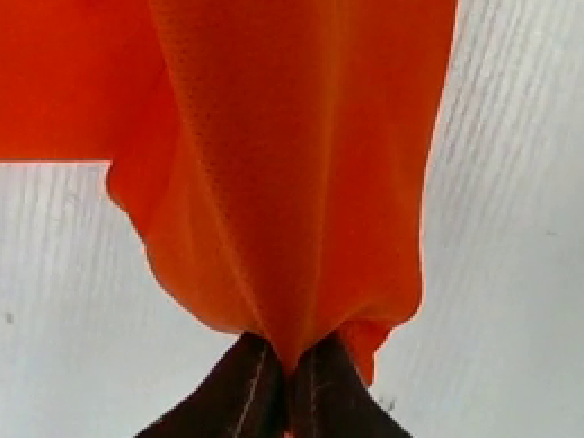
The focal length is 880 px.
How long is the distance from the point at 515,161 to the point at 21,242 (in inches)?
6.34

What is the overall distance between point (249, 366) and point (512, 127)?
185 millimetres

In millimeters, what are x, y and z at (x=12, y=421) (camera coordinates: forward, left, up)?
(303, 95, -69)

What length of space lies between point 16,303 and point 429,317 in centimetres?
13.7

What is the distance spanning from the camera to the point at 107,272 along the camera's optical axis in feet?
0.948

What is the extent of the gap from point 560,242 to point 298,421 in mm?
214

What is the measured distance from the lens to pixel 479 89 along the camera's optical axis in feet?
0.909

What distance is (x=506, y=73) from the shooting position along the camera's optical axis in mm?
276

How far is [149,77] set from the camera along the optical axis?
0.264 m

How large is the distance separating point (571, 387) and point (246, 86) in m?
0.225

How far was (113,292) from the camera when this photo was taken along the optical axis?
29.1cm

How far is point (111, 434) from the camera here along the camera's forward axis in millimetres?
306

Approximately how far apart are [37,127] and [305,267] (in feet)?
0.526

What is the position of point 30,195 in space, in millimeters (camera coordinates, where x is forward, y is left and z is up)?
(280, 82, 7)

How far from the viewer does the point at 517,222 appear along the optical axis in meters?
0.291

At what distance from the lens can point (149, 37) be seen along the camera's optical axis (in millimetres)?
260

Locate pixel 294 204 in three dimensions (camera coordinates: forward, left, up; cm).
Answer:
(13.1, 0.0, 0.2)

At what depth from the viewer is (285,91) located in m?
0.128
